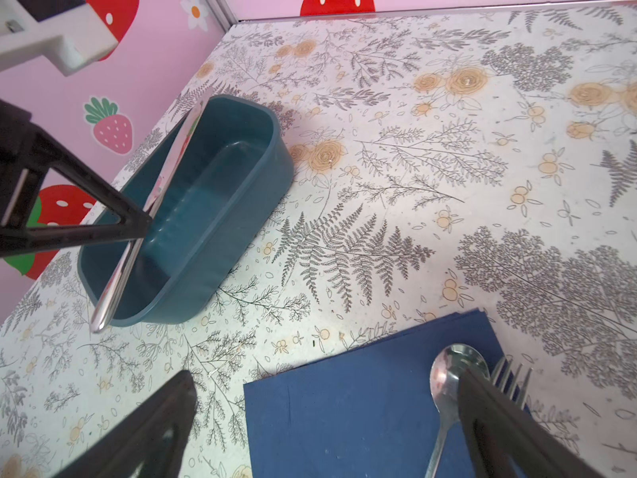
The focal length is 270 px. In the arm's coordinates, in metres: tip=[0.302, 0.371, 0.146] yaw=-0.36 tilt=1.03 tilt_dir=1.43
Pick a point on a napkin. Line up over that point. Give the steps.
Napkin: pixel (342, 417)
Going straight down, the gripper lands at: (380, 392)
Gap right in the image ≈ -0.031 m
Gap up in the image ≈ -0.015 m
Image right, in the arm's axes = (cos(yaw), sin(yaw)) = (cos(-0.36), sin(-0.36)) = (0.936, -0.352)
Image up, in the arm's axes = (-sin(yaw), cos(yaw)) = (0.352, 0.936)
Move = gap right · image right + gap up · image up = -0.031 · (0.936, -0.352) + (-0.015) · (0.352, 0.936) = (-0.034, -0.003) m
Target = tip + move = (0.302, 0.371) + (-0.034, -0.003) = (0.268, 0.368) m
Distance to move = √((-0.034)² + (-0.003)²) = 0.034 m
Lined up before moving (within 0.02 m)? 0.034 ≥ 0.02, so no
